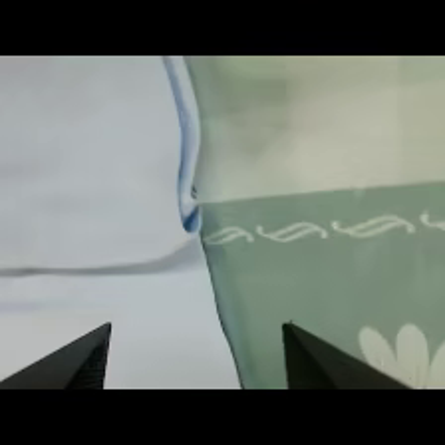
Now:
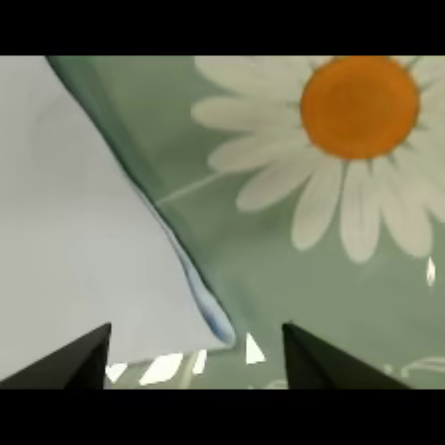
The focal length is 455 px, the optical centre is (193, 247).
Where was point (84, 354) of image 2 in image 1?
on the gripper
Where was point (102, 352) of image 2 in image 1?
on the gripper
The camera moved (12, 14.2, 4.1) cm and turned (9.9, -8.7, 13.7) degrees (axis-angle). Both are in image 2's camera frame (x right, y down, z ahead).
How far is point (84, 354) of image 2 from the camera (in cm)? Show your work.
Same point in image 1: it moves with the camera, so can't triangulate
Depth by eye ≈ 16.0 cm
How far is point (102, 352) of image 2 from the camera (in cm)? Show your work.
Same point in image 1: it moves with the camera, so can't triangulate
Depth by eye ≈ 18.1 cm
